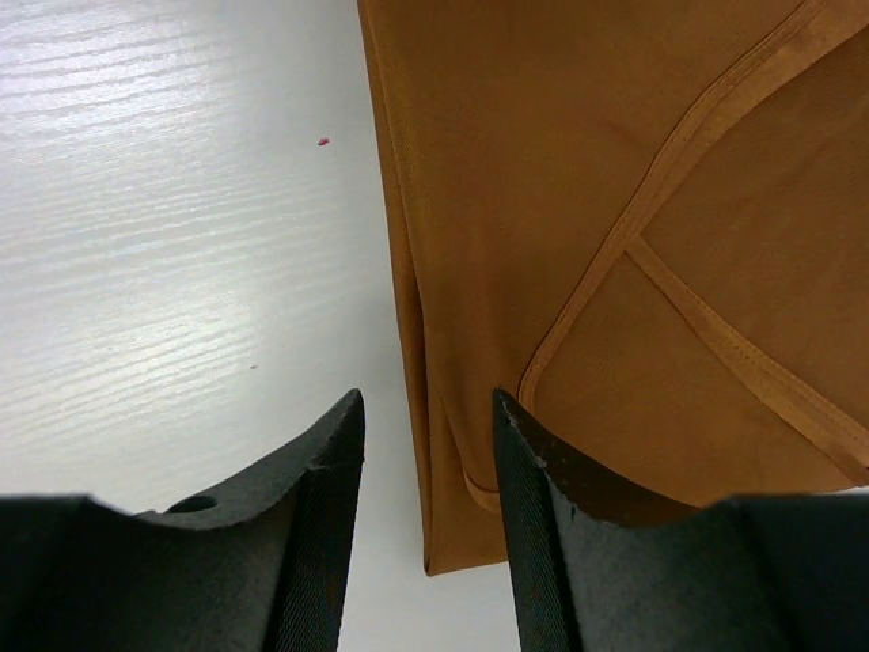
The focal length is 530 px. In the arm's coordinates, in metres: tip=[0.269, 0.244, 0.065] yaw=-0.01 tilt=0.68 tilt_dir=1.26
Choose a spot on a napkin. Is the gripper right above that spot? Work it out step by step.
Napkin: at (598, 204)
Going straight down, the gripper lands at: (391, 349)
Gap right in the picture ≈ 0.079 m
Gap up in the picture ≈ 0.054 m
Picture right, in the arm's axes = (cos(yaw), sin(yaw)) = (cos(-0.01), sin(-0.01)) = (1.000, -0.010)
Picture up, in the arm's axes = (-sin(yaw), cos(yaw)) = (0.010, 1.000)
Move = gap right × picture right + gap up × picture up = 0.079 × (1.000, -0.010) + 0.054 × (0.010, 1.000) = (0.080, 0.053) m
Goal = tip + move = (0.269, 0.244) + (0.080, 0.053) = (0.349, 0.297) m
Distance to move = √(0.080² + 0.053²) = 0.096 m
Lined up (within 0.02 m)? 0.096 ≥ 0.02, so no
